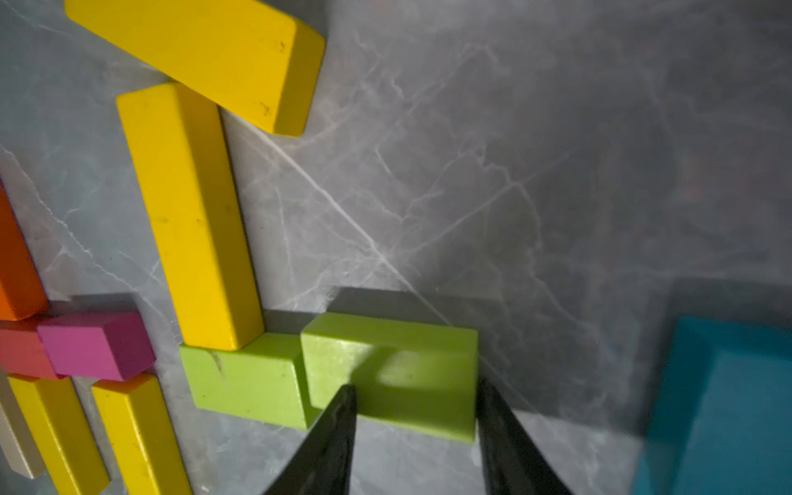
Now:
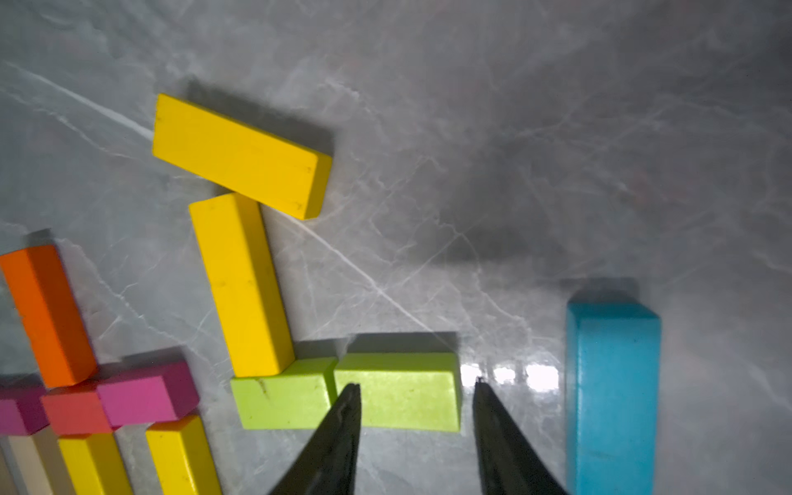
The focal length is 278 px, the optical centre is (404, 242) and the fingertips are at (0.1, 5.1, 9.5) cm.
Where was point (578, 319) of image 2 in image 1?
[708, 350]
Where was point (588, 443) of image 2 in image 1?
out of view
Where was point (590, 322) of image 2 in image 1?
[727, 358]
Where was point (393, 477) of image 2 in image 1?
[378, 490]
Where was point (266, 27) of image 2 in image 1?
out of view
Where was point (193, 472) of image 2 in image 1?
[144, 440]
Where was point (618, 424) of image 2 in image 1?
out of view
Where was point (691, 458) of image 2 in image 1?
out of view
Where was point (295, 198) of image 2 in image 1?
[262, 96]
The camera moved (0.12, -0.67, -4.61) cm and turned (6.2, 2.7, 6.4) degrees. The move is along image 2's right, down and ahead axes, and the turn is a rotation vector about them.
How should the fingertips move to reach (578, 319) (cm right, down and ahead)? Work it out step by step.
In image 1: (708, 350)
Lens distortion: small
Without the rotation = (708, 350) rotated by (-6.2, -2.7, -6.4) degrees = (704, 345)
Shift in x = 704 - 578 = 126 px
Pixels from centre = 704 - 404 = 300 px
Depth = (focal length * move right - pixels from centre * move ahead) / shift = (278 * 0.12 - 300 * (-4.61)) / 126 = (33.36 - (-1383)) / 126 = 1416.36 / 126 = 11.2 cm
Right of the camera: about 7.0 cm
Down from the camera: about 2.9 cm
From the fingertips = (right, down, depth) - fingertips = (7.0, 2.9, 11.2) - (0.1, 5.1, 9.5) = (6.9, -2.2, 1.7) cm
Between the fingers? no
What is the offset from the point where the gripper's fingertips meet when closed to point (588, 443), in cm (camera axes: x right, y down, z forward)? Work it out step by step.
In image 1: out of view, so can't triangulate
Estimated depth: about 11.6 cm
Right of the camera: about 7.6 cm
Down from the camera: about 7.8 cm
From the fingertips = (right, down, depth) - fingertips = (7.6, 7.8, 11.6) - (0.1, 5.1, 9.5) = (7.5, 2.7, 2.1) cm
Between the fingers? no
